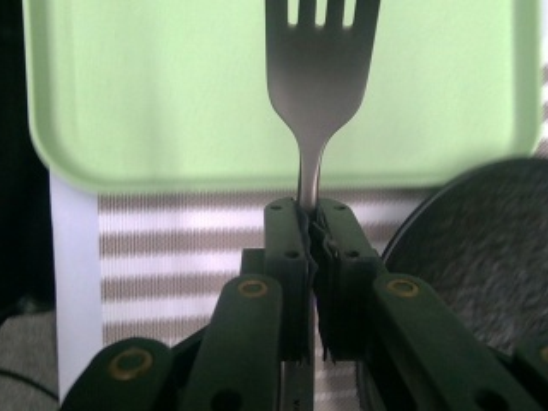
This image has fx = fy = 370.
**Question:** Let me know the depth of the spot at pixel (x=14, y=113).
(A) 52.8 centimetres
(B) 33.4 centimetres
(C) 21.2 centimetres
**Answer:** C

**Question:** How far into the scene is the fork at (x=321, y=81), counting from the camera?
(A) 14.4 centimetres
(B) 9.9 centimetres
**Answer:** B

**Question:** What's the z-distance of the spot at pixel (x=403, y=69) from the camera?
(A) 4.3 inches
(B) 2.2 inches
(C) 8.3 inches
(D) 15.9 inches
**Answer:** C

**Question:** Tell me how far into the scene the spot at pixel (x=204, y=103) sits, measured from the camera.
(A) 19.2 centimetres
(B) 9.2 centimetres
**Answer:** A

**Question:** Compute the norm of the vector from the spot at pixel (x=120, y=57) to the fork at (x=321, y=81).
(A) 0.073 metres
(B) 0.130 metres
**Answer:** B

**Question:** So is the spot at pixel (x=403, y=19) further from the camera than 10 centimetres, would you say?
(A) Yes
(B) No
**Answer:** A

